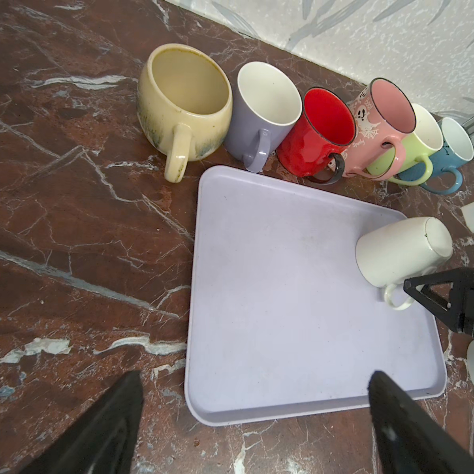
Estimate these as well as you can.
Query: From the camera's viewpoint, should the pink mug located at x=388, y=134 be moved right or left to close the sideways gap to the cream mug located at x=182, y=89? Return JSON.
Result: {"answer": "left"}
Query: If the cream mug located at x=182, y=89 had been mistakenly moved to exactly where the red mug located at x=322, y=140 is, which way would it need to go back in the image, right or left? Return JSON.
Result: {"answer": "left"}
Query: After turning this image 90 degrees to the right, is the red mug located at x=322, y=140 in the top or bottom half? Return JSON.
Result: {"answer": "bottom"}
